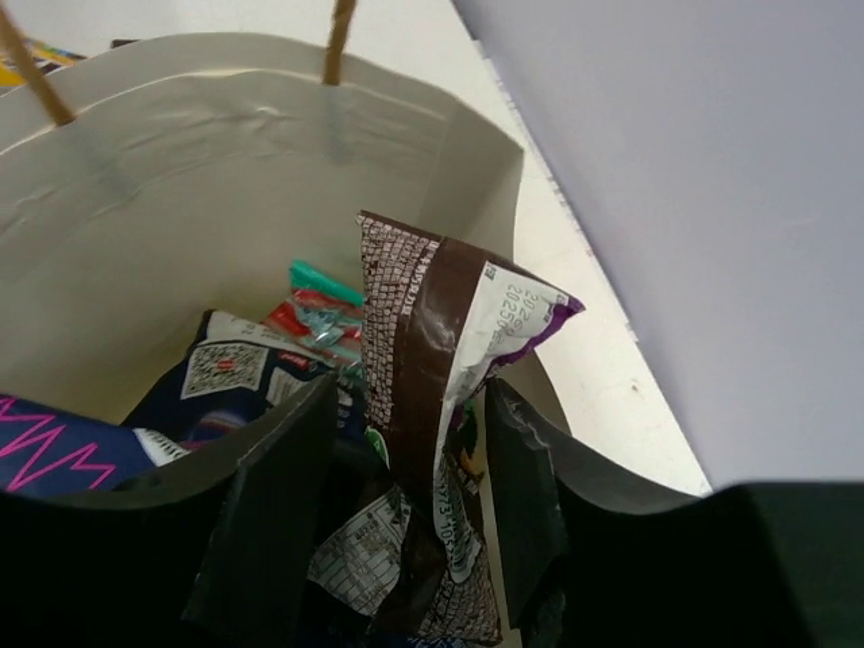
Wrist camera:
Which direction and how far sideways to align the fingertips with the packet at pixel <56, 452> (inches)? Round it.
3 inches left.
